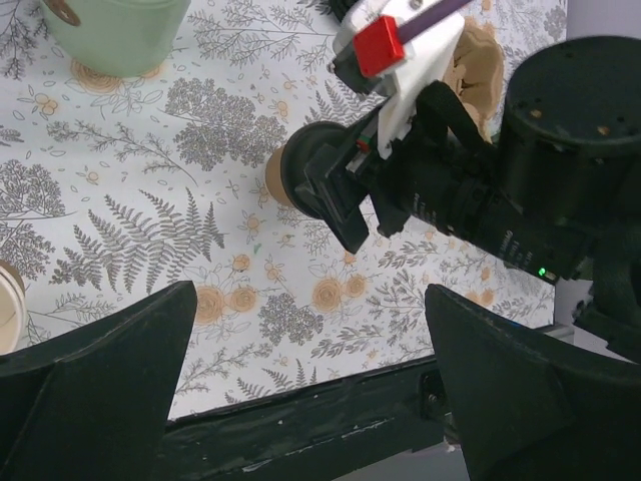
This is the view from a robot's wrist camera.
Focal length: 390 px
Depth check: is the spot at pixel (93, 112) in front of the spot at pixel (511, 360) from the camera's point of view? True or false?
false
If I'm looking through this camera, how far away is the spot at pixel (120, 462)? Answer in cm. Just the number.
9
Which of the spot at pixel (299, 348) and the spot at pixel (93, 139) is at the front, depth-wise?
spot at pixel (93, 139)
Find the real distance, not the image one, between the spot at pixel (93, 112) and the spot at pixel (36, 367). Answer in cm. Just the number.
34
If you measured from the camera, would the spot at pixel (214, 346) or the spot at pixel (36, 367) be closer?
spot at pixel (36, 367)
